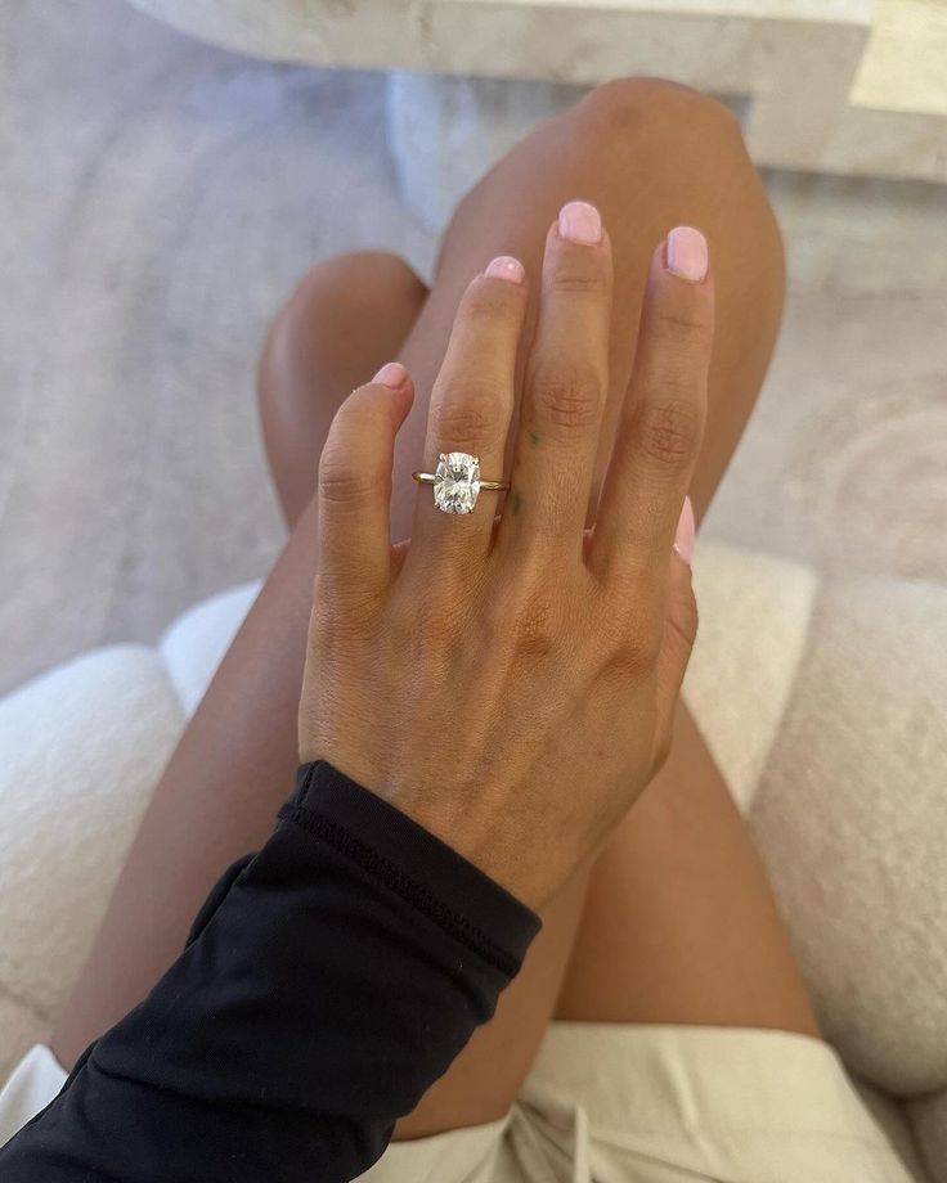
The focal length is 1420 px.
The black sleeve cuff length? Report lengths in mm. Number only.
83
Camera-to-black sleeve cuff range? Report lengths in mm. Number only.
412
